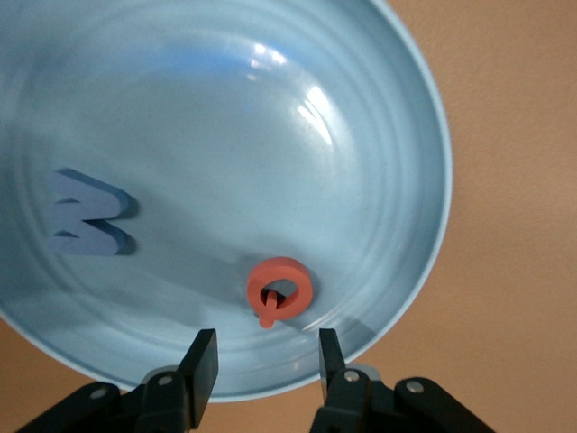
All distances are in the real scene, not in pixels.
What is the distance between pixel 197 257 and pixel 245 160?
0.05 metres

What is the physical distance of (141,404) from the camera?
10.5 centimetres

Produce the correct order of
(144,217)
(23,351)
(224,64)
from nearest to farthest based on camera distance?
(224,64), (144,217), (23,351)

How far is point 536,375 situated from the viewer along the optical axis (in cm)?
21.2

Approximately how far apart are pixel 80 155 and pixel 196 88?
5.7 centimetres

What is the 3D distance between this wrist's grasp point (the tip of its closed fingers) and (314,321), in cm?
2.7

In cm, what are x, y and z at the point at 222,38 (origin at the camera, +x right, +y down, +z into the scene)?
(-2.6, -6.7, 13.0)

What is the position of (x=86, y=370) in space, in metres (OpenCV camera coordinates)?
(-0.094, 0.070, 0.158)

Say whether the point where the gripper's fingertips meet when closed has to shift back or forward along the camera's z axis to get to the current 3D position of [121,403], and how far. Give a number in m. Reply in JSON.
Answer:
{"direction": "back", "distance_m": 0.055}

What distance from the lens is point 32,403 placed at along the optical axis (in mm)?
197

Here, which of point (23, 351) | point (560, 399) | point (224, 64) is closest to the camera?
point (224, 64)

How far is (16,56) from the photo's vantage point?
0.401ft

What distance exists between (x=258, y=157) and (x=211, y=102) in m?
0.03

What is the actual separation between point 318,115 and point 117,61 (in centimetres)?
8.0

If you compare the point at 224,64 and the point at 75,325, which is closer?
the point at 224,64

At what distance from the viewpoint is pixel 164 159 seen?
0.15m

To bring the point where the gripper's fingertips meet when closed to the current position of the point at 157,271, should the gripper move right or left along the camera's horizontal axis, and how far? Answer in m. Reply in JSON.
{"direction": "left", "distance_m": 0.052}

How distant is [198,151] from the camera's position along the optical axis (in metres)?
0.15

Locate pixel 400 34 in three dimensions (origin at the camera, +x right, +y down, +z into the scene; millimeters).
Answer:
(37, -61, 116)

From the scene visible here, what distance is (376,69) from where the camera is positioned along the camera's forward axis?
0.429ft

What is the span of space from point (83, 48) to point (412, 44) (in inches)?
4.66

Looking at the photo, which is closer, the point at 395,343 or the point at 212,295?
the point at 212,295

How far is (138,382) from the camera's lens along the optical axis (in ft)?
0.55

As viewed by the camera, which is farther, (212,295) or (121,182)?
(212,295)

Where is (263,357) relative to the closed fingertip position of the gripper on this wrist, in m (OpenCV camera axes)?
(-0.003, 0.011, 0.012)

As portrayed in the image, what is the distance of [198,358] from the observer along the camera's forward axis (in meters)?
0.13

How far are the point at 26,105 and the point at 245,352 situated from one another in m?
0.14
